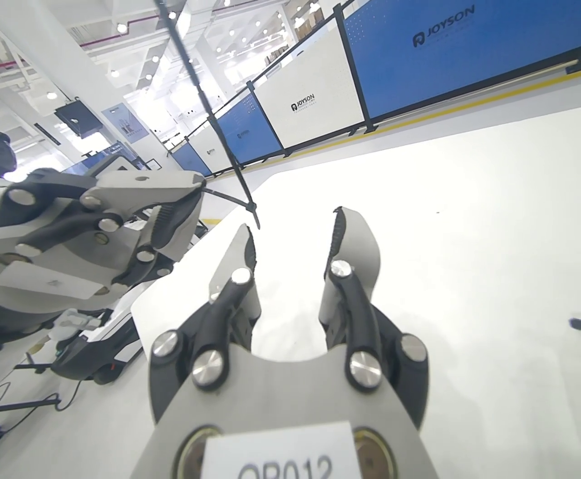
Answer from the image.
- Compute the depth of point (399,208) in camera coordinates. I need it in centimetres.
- Approximately 31 cm.
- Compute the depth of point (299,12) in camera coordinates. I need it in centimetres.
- Approximately 499 cm.
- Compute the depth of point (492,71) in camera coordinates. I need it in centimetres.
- Approximately 160 cm.
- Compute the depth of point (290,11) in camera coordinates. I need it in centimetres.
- Approximately 506 cm.
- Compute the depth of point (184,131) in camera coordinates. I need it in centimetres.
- Approximately 563 cm.
